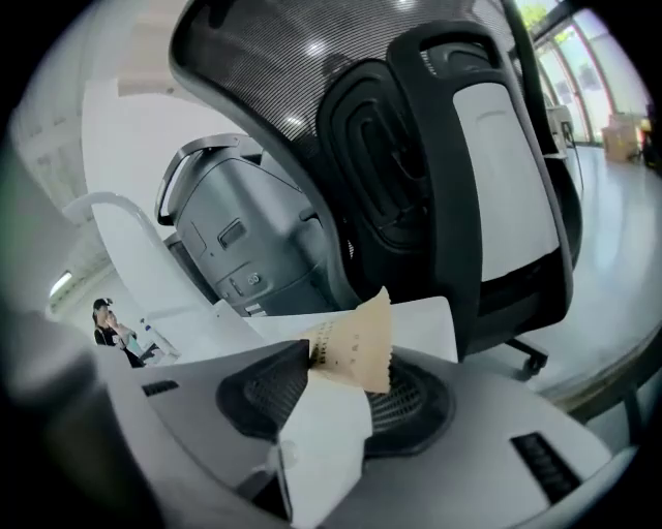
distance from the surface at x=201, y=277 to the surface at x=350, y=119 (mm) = 825
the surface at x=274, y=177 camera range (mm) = 502
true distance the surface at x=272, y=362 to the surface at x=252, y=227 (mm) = 443
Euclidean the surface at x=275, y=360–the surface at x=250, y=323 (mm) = 268
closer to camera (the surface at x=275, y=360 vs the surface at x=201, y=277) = surface at x=275, y=360
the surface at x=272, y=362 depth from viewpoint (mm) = 74
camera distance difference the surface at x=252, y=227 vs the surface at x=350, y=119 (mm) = 288
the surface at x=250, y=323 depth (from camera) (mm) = 293
